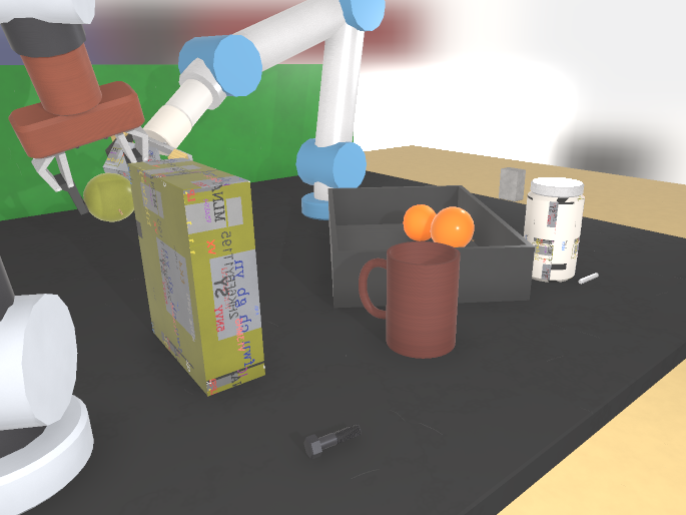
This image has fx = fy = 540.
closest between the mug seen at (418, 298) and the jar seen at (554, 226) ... The mug.
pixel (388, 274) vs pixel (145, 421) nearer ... Pixel (145, 421).
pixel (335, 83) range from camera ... 105 centimeters.
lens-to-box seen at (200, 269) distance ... 48 centimeters.
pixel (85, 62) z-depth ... 60 centimeters.
